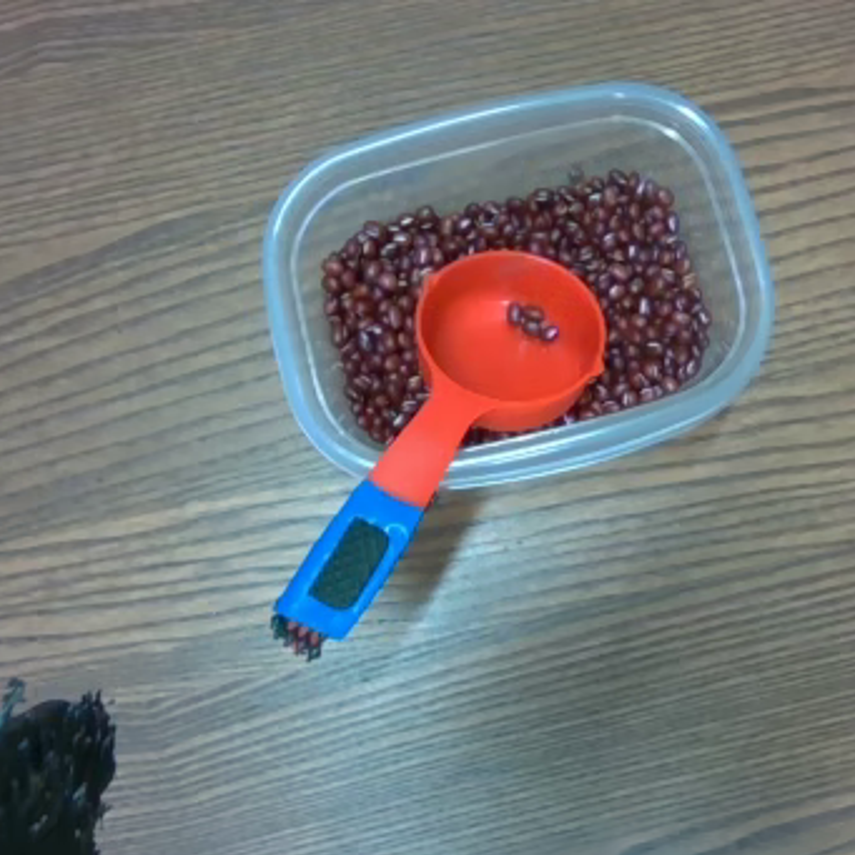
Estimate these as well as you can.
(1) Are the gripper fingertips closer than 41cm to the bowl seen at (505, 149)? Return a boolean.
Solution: True
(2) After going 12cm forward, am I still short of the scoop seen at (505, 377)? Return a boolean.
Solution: True
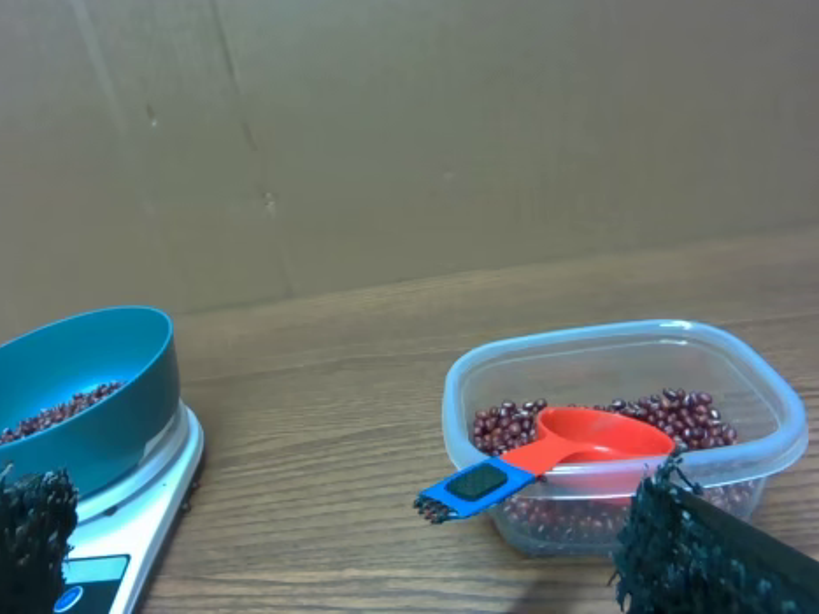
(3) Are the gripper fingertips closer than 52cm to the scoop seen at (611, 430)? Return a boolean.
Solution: True
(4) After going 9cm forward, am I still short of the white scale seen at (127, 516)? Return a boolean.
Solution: True
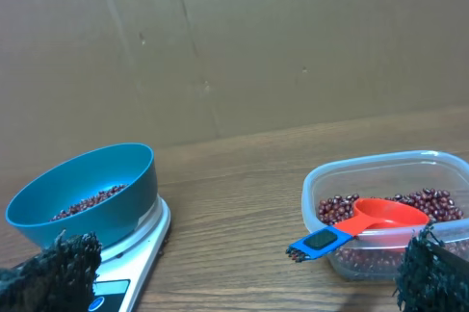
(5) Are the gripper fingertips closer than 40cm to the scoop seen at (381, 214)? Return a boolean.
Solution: True
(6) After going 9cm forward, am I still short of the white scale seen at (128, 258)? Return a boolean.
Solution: True
